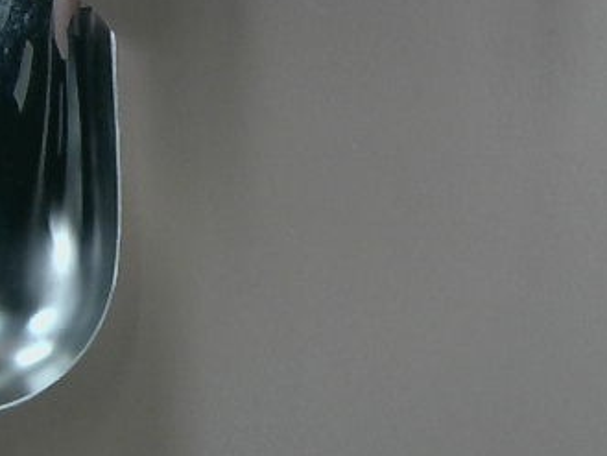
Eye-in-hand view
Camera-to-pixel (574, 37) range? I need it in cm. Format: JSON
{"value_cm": 31.8}
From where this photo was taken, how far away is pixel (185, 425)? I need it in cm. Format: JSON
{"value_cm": 34.0}
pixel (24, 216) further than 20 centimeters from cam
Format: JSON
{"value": true}
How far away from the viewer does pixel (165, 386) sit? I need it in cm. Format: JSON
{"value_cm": 33.7}
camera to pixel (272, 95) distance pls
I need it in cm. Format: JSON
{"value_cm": 32.1}
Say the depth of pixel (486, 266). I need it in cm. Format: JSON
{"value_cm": 33.1}
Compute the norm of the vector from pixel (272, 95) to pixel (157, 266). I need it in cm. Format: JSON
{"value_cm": 7.9}
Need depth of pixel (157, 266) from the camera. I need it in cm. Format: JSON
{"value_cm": 33.1}
